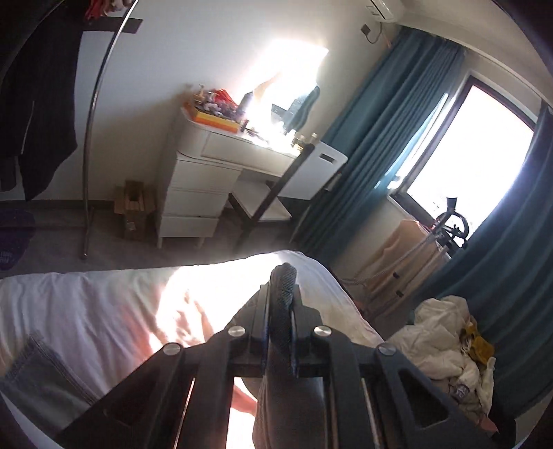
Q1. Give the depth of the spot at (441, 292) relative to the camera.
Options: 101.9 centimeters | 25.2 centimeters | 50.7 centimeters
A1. 101.9 centimeters

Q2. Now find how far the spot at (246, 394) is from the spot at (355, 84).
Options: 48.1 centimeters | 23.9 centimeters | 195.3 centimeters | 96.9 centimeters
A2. 195.3 centimeters

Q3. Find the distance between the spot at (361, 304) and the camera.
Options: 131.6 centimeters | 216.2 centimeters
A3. 131.6 centimeters

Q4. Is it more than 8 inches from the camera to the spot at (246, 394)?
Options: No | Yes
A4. Yes

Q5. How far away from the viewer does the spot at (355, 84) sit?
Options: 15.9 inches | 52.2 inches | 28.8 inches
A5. 52.2 inches

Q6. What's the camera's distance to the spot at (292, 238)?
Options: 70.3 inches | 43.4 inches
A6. 70.3 inches

